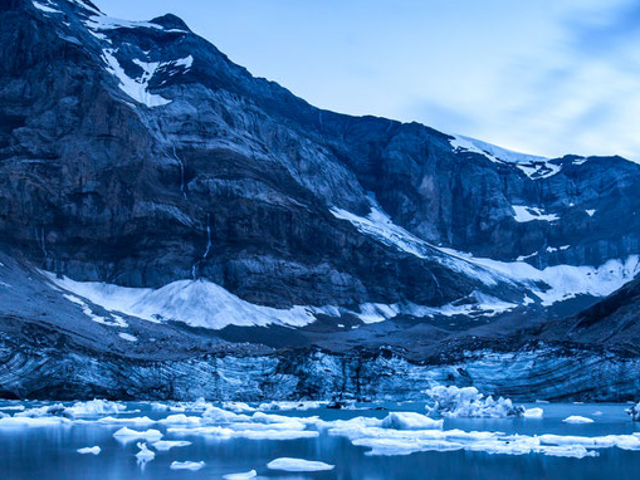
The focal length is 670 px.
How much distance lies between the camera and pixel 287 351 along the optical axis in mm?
59956

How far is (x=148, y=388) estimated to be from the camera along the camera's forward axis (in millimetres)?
57879

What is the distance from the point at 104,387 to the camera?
188 ft

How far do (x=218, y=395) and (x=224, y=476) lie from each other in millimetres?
43004

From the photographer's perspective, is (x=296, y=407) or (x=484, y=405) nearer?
(x=484, y=405)

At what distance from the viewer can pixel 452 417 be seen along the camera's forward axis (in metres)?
43.3

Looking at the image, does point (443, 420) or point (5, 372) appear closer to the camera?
point (443, 420)

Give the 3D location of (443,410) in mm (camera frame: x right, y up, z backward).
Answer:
(9060, -12596, -47691)

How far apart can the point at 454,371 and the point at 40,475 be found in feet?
143

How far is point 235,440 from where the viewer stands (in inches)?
1066

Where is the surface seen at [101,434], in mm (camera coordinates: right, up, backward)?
(-9814, -8823, -29719)

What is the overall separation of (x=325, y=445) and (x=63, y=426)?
1597cm

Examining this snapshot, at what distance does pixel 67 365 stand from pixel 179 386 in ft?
31.0

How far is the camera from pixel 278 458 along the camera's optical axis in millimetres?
20238

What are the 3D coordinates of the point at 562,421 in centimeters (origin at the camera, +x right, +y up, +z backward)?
(1457, -1096, -3862)

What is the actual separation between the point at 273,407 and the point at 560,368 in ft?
79.1

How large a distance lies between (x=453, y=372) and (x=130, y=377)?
27.8 m

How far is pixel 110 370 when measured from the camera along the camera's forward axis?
57039mm

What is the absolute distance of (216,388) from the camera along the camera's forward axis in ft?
191

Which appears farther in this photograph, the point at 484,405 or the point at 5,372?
the point at 5,372

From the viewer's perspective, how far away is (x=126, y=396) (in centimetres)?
5794
